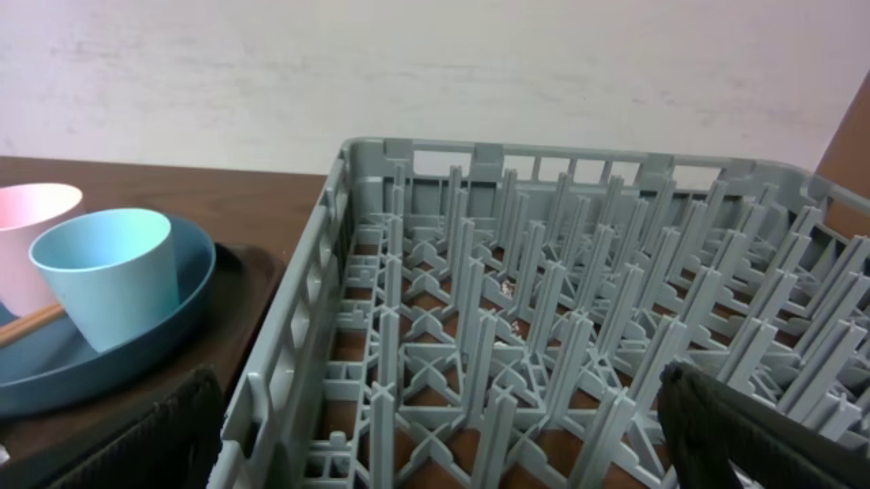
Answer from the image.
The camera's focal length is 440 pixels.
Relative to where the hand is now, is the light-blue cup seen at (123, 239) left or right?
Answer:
Easy: left.
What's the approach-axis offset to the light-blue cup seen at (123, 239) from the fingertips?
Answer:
8.1 inches forward.
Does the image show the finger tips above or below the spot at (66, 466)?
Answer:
In the image, the finger tips are above the spot at (66, 466).
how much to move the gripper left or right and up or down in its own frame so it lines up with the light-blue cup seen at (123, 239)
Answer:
The gripper should go 8.6 inches left and 2.1 inches down.
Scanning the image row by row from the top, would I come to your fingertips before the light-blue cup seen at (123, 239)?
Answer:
No.
